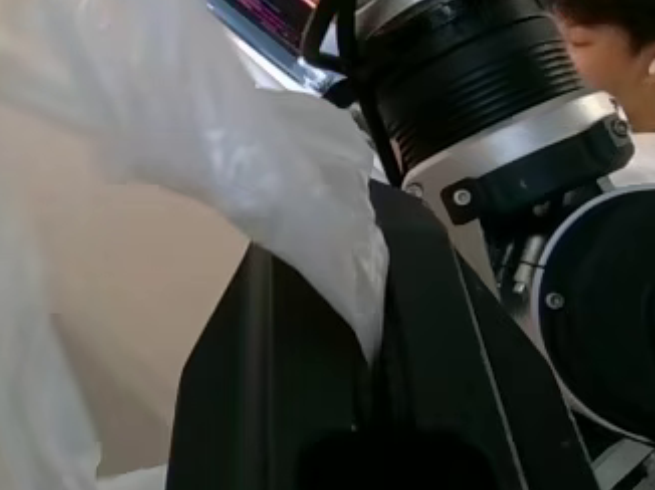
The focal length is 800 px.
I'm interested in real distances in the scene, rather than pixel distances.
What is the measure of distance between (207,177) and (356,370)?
0.02 meters

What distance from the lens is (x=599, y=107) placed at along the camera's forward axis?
22.0 cm

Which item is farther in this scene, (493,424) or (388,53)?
(388,53)

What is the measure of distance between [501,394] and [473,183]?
6.28 inches

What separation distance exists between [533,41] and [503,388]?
177mm

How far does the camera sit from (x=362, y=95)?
242 mm

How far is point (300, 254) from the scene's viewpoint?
69mm

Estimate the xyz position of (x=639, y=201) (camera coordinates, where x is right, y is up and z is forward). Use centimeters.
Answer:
(8.0, 1.2, 20.8)

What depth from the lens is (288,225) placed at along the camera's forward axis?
0.229 feet

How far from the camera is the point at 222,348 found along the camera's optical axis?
0.07 metres

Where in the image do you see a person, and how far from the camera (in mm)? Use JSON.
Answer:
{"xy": [627, 41], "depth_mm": 935}

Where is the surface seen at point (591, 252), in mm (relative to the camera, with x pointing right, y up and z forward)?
(67, -1, 209)

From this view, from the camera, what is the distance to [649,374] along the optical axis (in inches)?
8.24

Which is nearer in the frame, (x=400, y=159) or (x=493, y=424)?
(x=493, y=424)

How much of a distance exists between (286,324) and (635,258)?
0.537ft

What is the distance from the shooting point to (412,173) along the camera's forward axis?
229mm

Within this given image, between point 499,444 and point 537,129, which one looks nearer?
point 499,444

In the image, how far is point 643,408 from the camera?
21.1 centimetres
